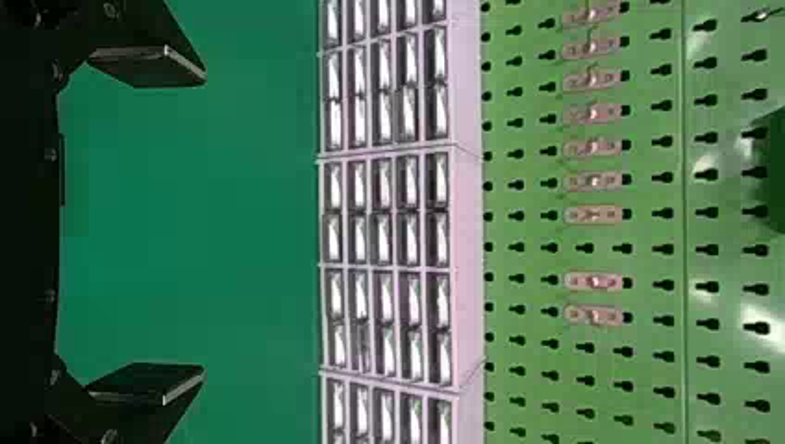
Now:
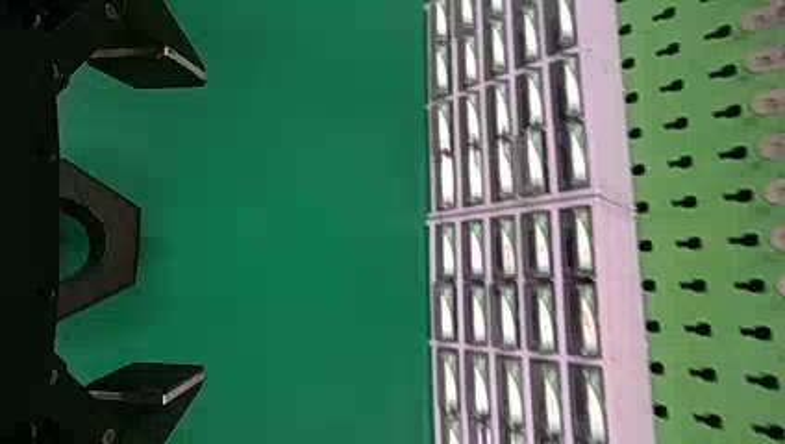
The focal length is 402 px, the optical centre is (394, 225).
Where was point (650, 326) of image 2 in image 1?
[486, 246]
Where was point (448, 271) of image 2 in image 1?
[335, 203]
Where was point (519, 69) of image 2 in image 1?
[399, 31]
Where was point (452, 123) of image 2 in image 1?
[341, 72]
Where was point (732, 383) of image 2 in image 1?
[533, 283]
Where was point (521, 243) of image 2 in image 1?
[395, 181]
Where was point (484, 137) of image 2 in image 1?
[368, 89]
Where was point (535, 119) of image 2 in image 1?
[411, 78]
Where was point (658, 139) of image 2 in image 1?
[502, 103]
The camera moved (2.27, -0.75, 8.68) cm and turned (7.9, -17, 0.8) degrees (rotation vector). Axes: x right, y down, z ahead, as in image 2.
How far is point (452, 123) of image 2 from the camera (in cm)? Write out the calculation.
Match in image 1: (341, 72)
Lens distortion: small
Without the rotation = (341, 72) rotated by (-7.9, 17, -0.8) degrees = (459, 132)
Shift in y = 132 − 123 = 9 px, too small to triangulate
Depth ≈ 54.4 cm
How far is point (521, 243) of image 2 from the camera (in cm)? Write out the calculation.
Match in image 1: (395, 181)
Lens distortion: small
Without the rotation = (395, 181) rotated by (-7.9, 17, -0.8) degrees = (518, 235)
Shift in y = 235 − 243 = -8 px, too small to triangulate
Depth ≈ 45.3 cm
